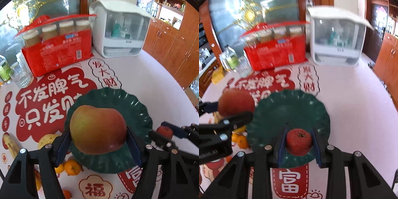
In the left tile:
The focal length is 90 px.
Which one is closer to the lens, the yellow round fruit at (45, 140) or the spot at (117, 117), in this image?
The spot at (117, 117).
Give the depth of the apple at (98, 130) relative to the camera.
Approx. 82 mm.
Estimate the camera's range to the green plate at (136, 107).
Approx. 265 mm.
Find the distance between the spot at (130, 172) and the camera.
Approx. 181 mm.
